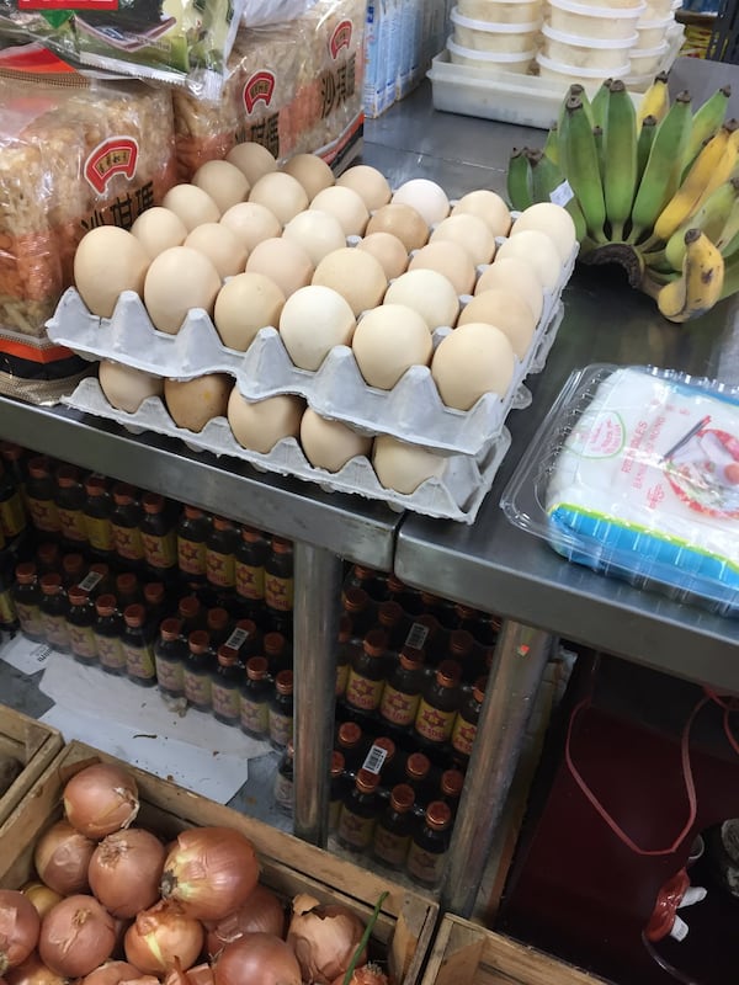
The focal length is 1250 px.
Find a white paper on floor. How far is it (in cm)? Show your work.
Location: (148, 729)
Opposite edges: (42, 682), (246, 776)
Span in the image = √((246 - 42)² + (776 - 682)²) = 225 px
Real span ≈ 23.4 cm
Distance from the camera = focal length × real span / span in the image = 1250 × 23.4 / 225 = 130.0 cm
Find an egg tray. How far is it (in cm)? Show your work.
Location: (320, 385)
Opposite edges: (47, 330), (527, 404)
Span in the image = √((527 - 47)² + (404 - 330)²) = 486 px
Real span ≈ 30.5 cm
Distance from the camera = focal length × real span / span in the image = 1250 × 30.5 / 486 = 78.4 cm
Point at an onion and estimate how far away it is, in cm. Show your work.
Location: (209, 872)
Opposite edges: (164, 898), (253, 845)
Span in the image = √((253 - 164)² + (898 - 845)²) = 104 px
Real span ≈ 8.0 cm
Distance from the camera = focal length × real span / span in the image = 1250 × 8.0 / 104 = 96.2 cm
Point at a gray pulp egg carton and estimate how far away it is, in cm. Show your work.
Location: (292, 458)
Opposite edges: (63, 399), (484, 495)
Span in the image = √((484 - 63)² + (495 - 399)²) = 432 px
Real span ≈ 27.4 cm
Distance from the camera = focal length × real span / span in the image = 1250 × 27.4 / 432 = 79.3 cm
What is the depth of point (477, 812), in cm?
97.0
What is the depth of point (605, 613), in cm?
75.2
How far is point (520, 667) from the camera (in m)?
0.858
